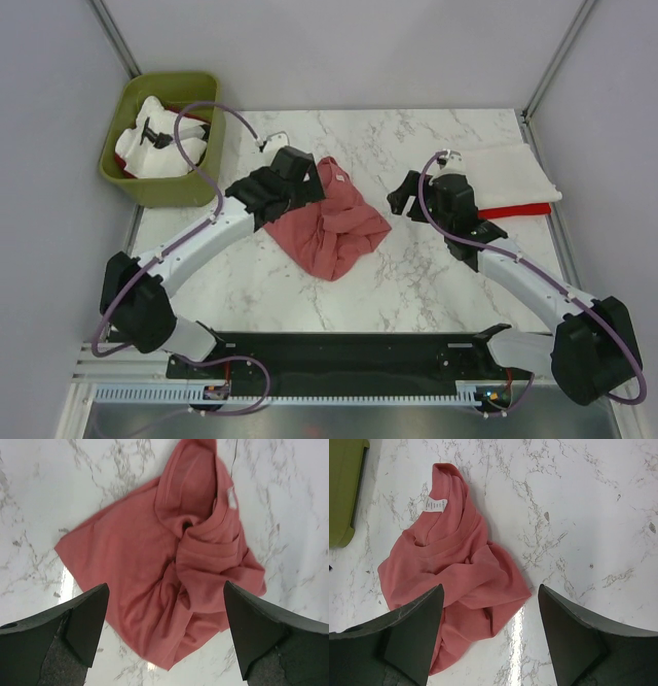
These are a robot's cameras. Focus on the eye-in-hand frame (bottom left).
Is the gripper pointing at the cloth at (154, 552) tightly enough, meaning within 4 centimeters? no
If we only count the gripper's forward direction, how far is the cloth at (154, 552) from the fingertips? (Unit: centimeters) about 11.1 centimeters
